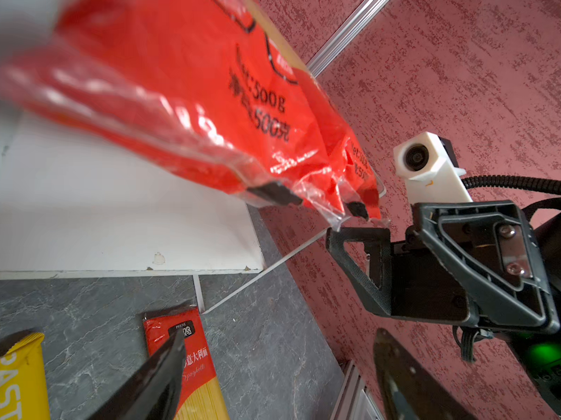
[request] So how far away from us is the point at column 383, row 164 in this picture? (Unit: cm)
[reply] 63.3
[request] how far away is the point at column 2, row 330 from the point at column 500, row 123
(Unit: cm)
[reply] 86.8
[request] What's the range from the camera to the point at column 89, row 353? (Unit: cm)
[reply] 28.3
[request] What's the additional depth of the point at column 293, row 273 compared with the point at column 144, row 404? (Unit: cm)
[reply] 71.4
